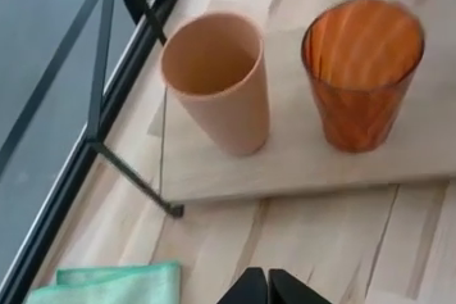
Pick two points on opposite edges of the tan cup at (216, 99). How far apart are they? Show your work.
Actual size: about 11.7 cm
Edges: (208, 13), (221, 148)
Size in pixels = sqrt((221 - 208)^2 + (148 - 13)^2) = 136 px
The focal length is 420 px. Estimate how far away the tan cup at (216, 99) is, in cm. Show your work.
Distance = focal length * actual size / size in pixels = 420 * 11.7 / 136 = 36.1 cm
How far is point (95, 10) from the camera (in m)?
1.97
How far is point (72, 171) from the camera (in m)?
0.52
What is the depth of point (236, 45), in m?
0.36
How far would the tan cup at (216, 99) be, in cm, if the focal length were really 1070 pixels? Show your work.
Distance = focal length * actual size / size in pixels = 1070 * 11.7 / 136 = 92.1 cm
